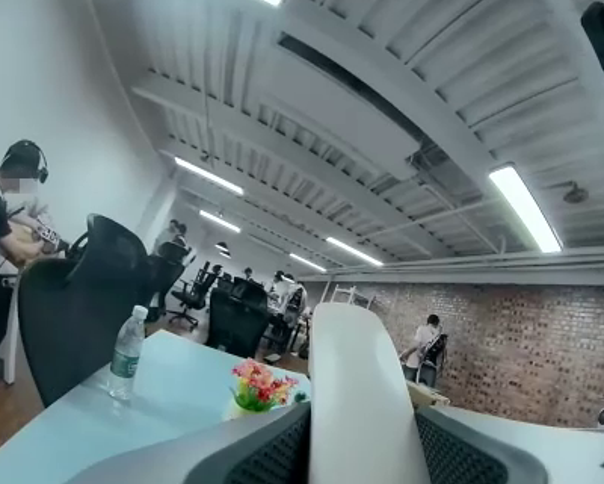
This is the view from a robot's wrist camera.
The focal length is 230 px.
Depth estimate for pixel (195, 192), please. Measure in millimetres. Measured from the camera, pixel (195, 192) is 5009 millimetres away.
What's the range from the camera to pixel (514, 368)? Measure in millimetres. From the viewpoint of this photo, pixel (514, 368) is 1693 millimetres away.
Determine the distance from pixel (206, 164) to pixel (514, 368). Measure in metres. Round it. The distance of pixel (206, 164) from pixel (514, 368) is about 5.29 metres.
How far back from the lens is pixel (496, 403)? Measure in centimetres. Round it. Looking through the camera, pixel (496, 403) is about 165 centimetres away.
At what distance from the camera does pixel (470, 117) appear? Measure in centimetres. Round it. Pixel (470, 117) has a depth from the camera of 153 centimetres.
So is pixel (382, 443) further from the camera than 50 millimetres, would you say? Yes
